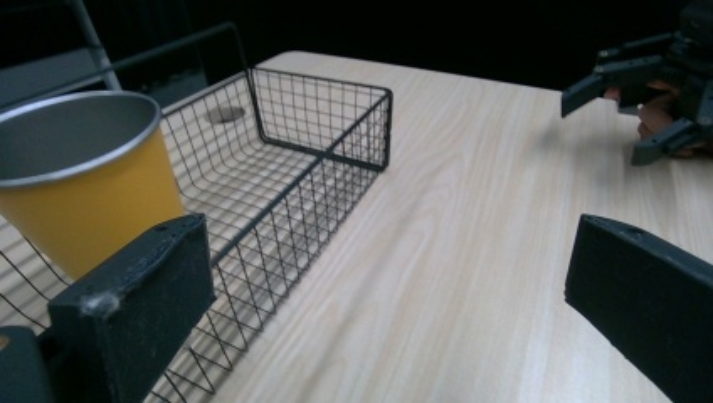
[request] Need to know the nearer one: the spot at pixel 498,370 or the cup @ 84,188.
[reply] the cup @ 84,188
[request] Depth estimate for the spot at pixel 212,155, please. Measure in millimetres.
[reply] 369 mm
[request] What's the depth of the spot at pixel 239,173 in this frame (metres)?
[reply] 0.342 m
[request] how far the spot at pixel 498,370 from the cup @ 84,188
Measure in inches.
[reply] 8.5 in
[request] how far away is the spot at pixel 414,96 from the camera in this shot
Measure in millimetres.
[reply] 477 mm
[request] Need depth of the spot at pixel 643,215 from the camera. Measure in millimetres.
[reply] 288 mm
